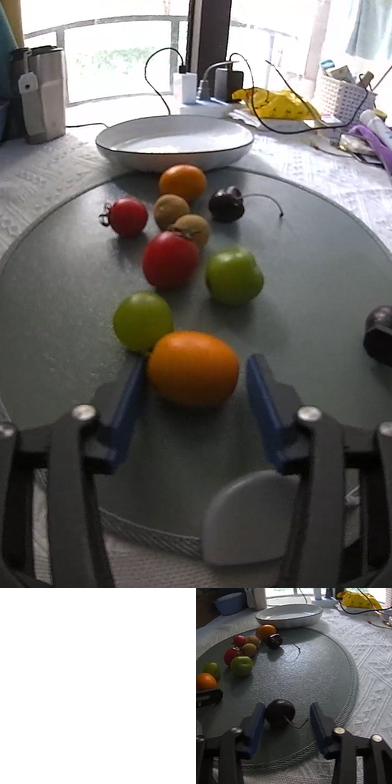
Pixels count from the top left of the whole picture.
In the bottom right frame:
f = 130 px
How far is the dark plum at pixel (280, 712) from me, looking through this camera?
11.0 centimeters or so.
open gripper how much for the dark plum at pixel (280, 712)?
I'd say 2.2 centimeters.
